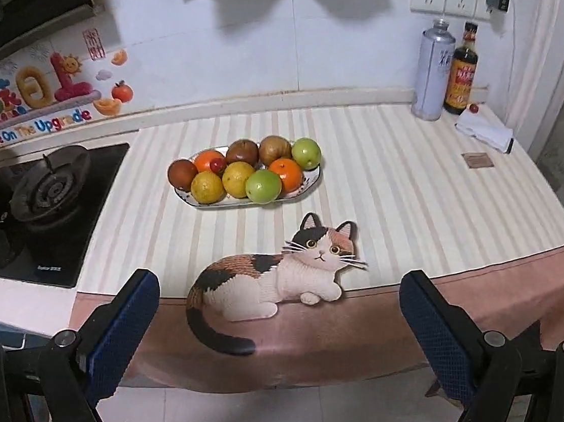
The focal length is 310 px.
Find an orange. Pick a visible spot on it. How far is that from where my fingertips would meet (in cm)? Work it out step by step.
Where the fingertips would meet: pixel (280, 271), depth: about 12.9 cm
Orange: pixel (290, 172), depth: about 53.5 cm
Forward = object depth - fingertip depth = 53.5 - 12.9 = 40.6 cm
Right of the fingertips: about 1.9 cm
Down from the fingertips: about -5.9 cm
Total distance = sqrt(forward^2 + right^2 + down^2) = sqrt(40.6^2 + 1.9^2 + (-5.9)^2) = 41.1 cm
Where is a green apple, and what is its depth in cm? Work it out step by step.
Position in the image: (306, 154)
Edge pixels: (295, 141), (318, 164)
Apparent size = sqrt((318 - 295)^2 + (164 - 141)^2) = 33 px
True size: about 5.9 cm
Distance from the camera = focal length * true size / apparent size = 310 * 5.9 / 33 = 55.4 cm
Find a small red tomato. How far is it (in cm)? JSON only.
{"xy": [121, 89], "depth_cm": 69.3}
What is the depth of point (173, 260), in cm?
48.8
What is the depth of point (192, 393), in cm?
94.1
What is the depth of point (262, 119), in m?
0.740
